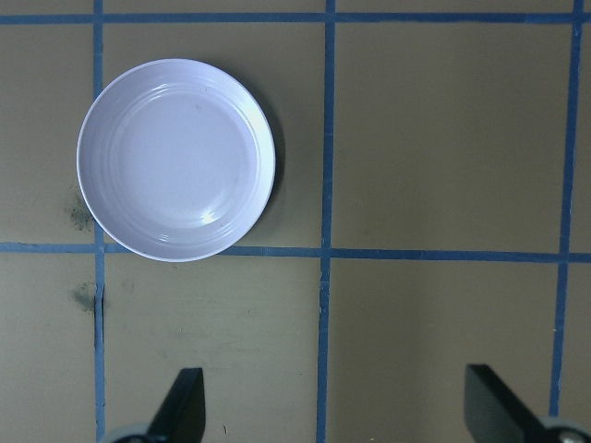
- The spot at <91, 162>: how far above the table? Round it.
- Its height is 2 centimetres.
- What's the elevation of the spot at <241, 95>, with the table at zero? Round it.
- It's 2 centimetres up.
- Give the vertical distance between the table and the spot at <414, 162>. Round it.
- Its height is 0 centimetres.
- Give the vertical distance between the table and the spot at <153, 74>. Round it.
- Its height is 2 centimetres.
